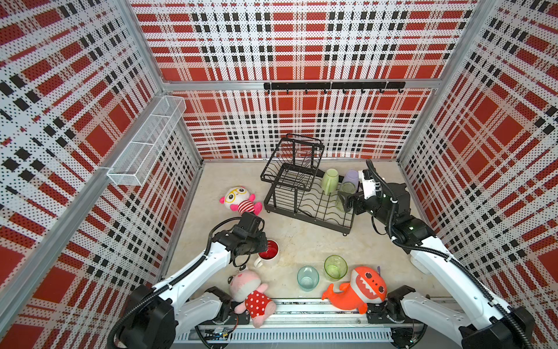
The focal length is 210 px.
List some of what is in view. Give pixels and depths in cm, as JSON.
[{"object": "white mug green handle", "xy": [330, 181], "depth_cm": 99.1}, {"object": "tall green glass cup", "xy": [344, 186], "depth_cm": 91.6}, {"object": "black wire dish rack", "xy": [296, 190], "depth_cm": 81.3}]
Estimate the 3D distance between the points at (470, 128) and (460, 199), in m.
0.27
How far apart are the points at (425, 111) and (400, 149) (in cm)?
25.7
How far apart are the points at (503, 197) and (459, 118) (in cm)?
34.6
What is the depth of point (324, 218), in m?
0.97
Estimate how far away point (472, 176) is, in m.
0.78
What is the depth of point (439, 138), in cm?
95.7
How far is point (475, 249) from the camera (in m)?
0.77
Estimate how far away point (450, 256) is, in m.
0.46
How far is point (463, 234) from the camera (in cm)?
82.9
